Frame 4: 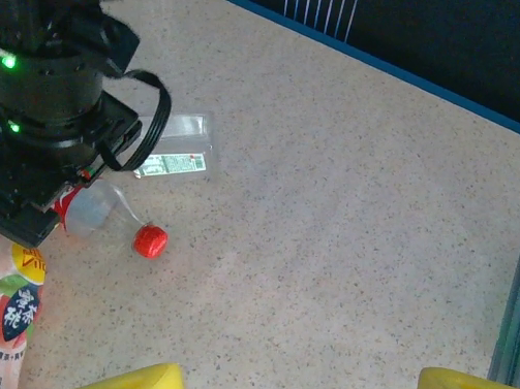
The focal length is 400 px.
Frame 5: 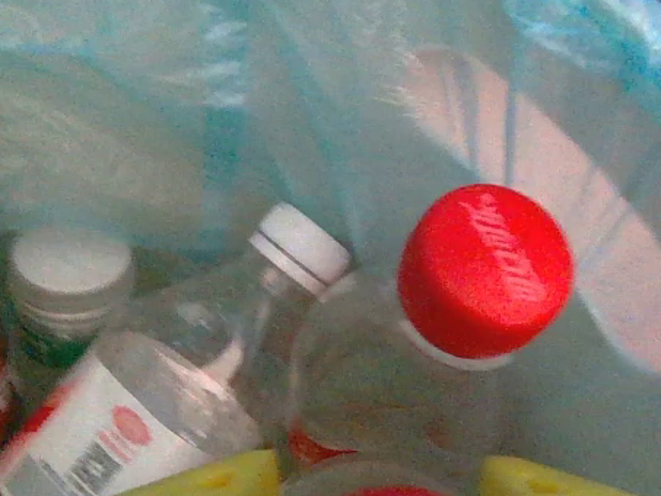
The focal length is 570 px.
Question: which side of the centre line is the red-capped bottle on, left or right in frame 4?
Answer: Left

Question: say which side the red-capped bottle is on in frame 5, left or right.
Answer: Right

